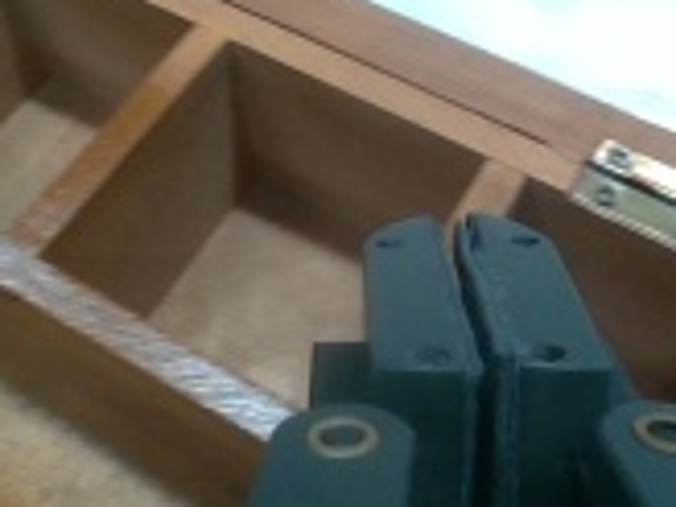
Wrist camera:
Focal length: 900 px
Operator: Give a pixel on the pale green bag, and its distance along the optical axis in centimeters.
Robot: I can't answer that: there isn't a pale green bag in the photo.
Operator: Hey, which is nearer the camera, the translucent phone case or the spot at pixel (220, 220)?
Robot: I can't spot any translucent phone case.
